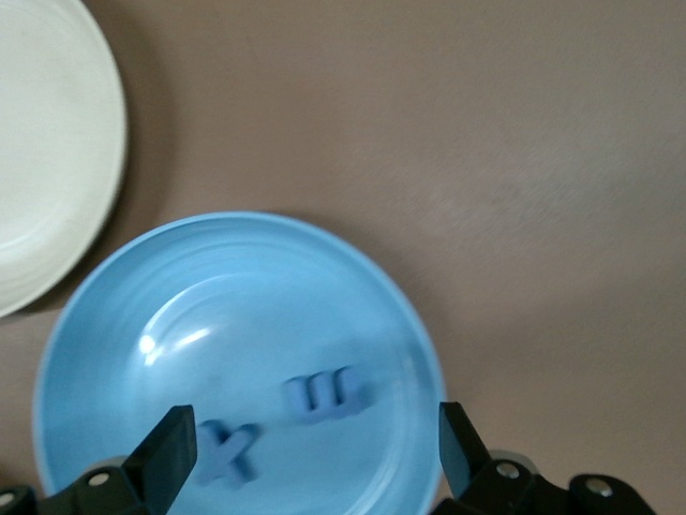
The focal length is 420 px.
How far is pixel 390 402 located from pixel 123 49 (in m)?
0.241

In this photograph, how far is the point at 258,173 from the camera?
225mm

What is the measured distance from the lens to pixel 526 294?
216mm

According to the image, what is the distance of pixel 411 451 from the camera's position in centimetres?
20.3

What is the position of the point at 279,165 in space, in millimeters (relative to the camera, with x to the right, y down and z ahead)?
(-36, -51, 224)

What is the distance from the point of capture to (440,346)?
8.61 inches

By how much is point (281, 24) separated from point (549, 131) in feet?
0.508

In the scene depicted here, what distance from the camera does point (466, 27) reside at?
219mm

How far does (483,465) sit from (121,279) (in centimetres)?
18.6

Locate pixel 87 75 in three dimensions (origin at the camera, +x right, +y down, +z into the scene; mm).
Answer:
(-138, -99, 220)

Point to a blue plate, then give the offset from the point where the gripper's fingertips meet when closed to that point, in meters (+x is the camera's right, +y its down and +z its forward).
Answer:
(130, 323), offset (-0.103, -0.026, 0.055)

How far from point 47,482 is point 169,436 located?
0.426 feet

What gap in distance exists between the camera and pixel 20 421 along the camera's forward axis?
233 mm

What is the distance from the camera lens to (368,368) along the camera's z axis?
0.703ft

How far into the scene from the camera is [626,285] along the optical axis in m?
0.213
